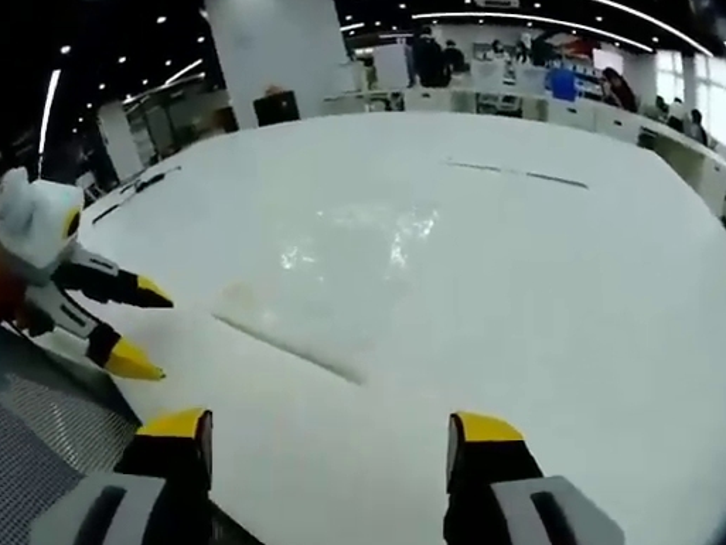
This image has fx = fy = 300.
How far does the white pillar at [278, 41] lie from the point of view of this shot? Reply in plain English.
The camera's distance to the white pillar at [278, 41] comes out to 196.9 cm.
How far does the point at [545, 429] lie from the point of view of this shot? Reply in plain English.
The camera's distance to the point at [545, 429] comes out to 14.5 cm.
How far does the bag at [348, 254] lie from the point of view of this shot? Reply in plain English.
The camera's distance to the bag at [348, 254] comes out to 32.4 cm.
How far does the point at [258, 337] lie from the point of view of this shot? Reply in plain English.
The camera's distance to the point at [258, 337] comes out to 24.3 cm.
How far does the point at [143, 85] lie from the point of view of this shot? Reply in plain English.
The camera's distance to the point at [143, 85] comes out to 304.3 cm.
